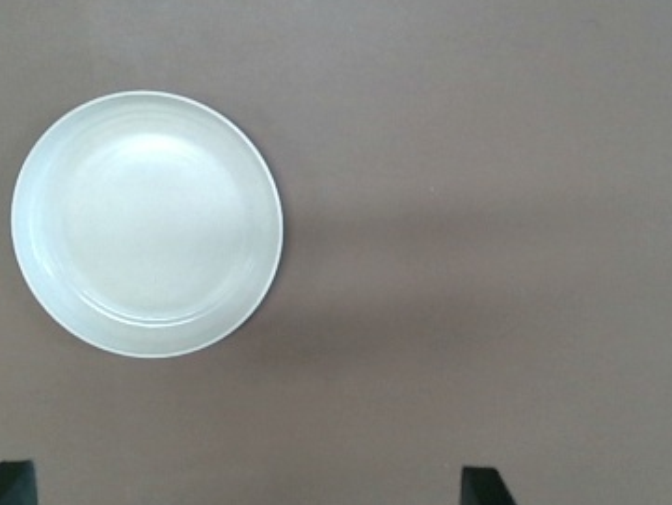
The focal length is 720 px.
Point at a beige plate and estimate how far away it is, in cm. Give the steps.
Pixel: (149, 224)
Edge pixels: (50, 128), (244, 321)
Span in pixels = √((244 - 50)² + (321 - 128)²) = 274 px
True span ≈ 19.9 cm
Depth = focal length × true span / span in pixels = 720 × 19.9 / 274 = 52.3 cm
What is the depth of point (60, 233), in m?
0.544
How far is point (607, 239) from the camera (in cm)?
55.4
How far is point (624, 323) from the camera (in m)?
0.566
